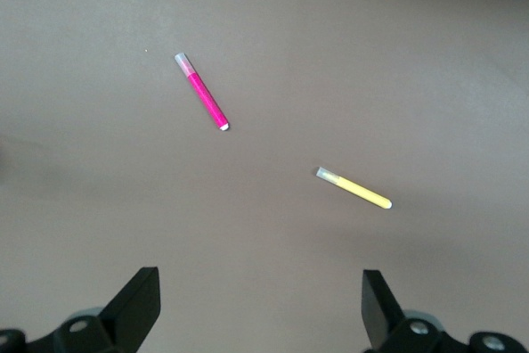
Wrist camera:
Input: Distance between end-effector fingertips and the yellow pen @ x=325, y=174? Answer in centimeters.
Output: 40
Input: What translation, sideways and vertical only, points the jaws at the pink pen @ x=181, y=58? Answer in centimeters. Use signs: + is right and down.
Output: (-15, -16)
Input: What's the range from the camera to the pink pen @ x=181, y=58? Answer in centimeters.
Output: 53
